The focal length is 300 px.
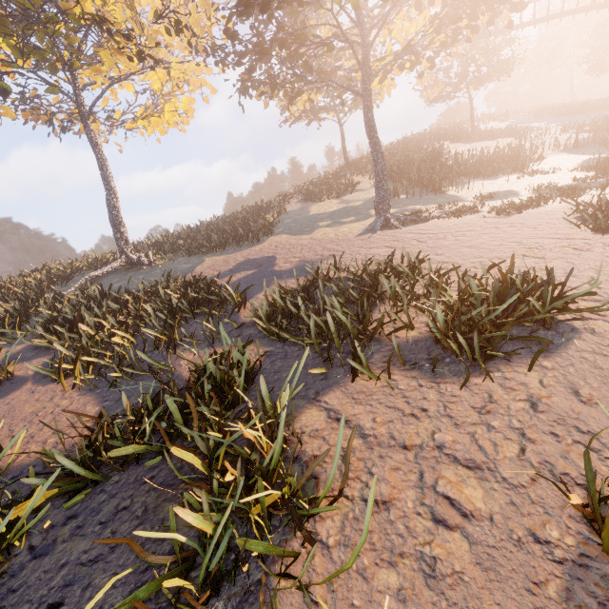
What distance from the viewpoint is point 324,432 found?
4.27 metres

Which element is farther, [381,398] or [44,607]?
[381,398]

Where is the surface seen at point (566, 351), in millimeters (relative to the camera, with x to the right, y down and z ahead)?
(4261, 766, 4949)

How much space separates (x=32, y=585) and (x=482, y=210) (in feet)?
59.4

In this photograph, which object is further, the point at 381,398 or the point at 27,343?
the point at 27,343

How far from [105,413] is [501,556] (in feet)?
16.7

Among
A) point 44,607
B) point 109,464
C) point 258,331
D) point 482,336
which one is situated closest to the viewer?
point 44,607

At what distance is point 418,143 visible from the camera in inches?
1346

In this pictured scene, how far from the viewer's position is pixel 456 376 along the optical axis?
4816mm

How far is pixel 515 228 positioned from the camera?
1155 cm

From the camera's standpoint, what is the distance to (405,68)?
1852 cm

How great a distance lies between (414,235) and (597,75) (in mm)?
51687

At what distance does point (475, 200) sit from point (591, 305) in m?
13.2

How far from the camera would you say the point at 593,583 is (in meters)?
2.57

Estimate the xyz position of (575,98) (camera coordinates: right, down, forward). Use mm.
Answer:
(44231, -33659, 49750)

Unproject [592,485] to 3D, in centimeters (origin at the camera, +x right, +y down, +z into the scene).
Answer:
(271, 170, 286)

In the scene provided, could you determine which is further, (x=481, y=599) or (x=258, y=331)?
(x=258, y=331)

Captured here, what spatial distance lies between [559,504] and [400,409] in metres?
1.85

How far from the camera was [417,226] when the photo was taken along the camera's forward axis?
14648 mm

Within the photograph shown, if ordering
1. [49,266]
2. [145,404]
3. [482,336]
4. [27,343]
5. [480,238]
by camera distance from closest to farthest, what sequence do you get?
[482,336] → [145,404] → [27,343] → [480,238] → [49,266]

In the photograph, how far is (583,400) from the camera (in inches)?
163

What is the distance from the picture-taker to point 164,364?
6.57m

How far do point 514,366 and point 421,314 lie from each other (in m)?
2.18
